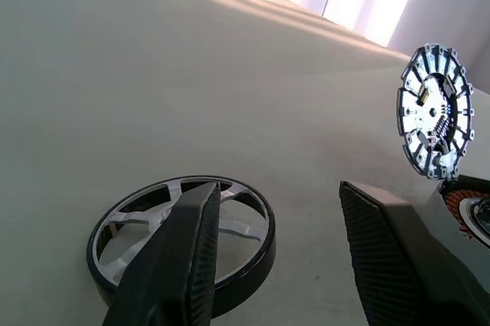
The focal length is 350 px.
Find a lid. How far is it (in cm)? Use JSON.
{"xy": [434, 108], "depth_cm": 23.7}
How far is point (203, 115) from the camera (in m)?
0.31
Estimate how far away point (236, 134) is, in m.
0.29
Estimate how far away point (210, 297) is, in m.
0.08
